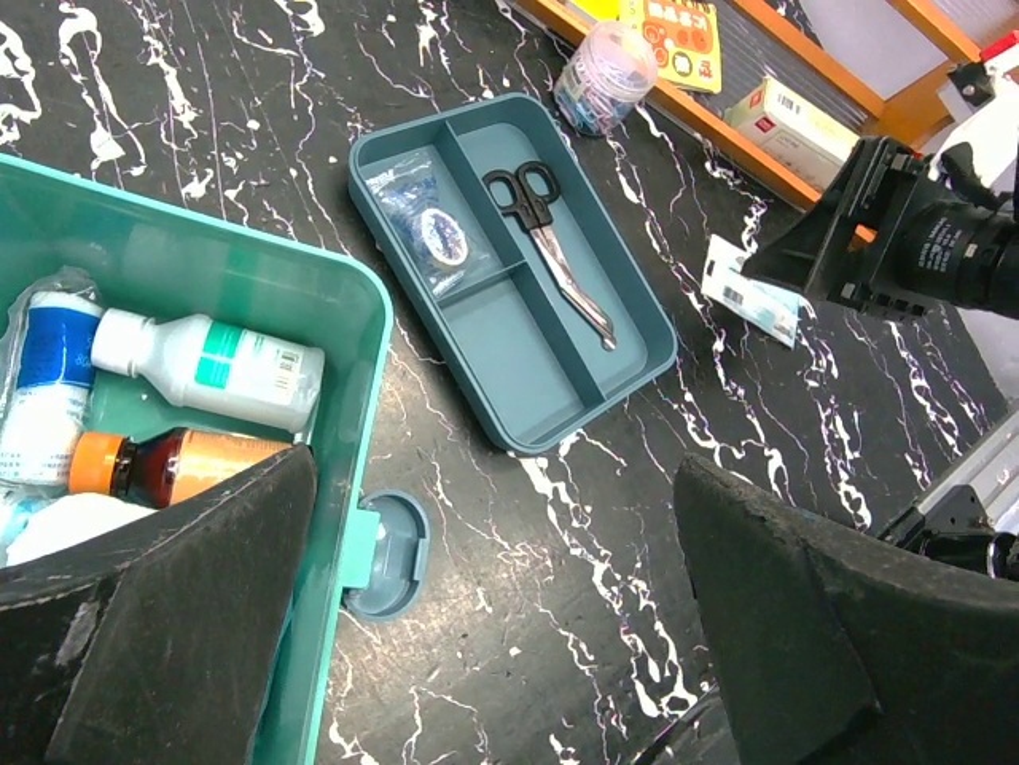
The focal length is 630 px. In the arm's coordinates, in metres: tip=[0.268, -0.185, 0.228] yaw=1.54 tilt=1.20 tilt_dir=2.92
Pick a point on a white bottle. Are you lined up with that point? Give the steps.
White bottle: pixel (207, 365)
Going straight down, the gripper lands at: (377, 504)
Error right in the image ≈ -0.066 m
Error up in the image ≈ 0.066 m
Image right, in the arm's axes = (cos(yaw), sin(yaw)) = (cos(1.54), sin(1.54)) = (0.031, 1.000)
Image up, in the arm's axes = (-sin(yaw), cos(yaw)) = (-1.000, 0.031)
Move = error right × image right + error up × image up = -0.066 × (0.031, 1.000) + 0.066 × (-1.000, 0.031) = (-0.068, -0.064) m
New position = tip + move = (0.268, -0.185) + (-0.068, -0.064) = (0.200, -0.249) m
Distance to move = √((-0.068)² + (-0.064)²) = 0.093 m
Lined up (within 0.02 m)? 0.093 ≥ 0.02, so no
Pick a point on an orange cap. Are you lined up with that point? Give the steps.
Orange cap: pixel (93, 461)
Going straight down, the gripper lands at: (377, 504)
Error right in the image ≈ -0.106 m
Error up in the image ≈ 0.020 m
Image right, in the arm's axes = (cos(yaw), sin(yaw)) = (cos(1.54), sin(1.54)) = (0.031, 1.000)
Image up, in the arm's axes = (-sin(yaw), cos(yaw)) = (-1.000, 0.031)
Move = error right × image right + error up × image up = -0.106 × (0.031, 1.000) + 0.020 × (-1.000, 0.031) = (-0.023, -0.105) m
New position = tip + move = (0.268, -0.185) + (-0.023, -0.105) = (0.245, -0.290) m
Distance to move = √((-0.023)² + (-0.105)²) = 0.107 m
Lined up (within 0.02 m)? 0.107 ≥ 0.02, so no
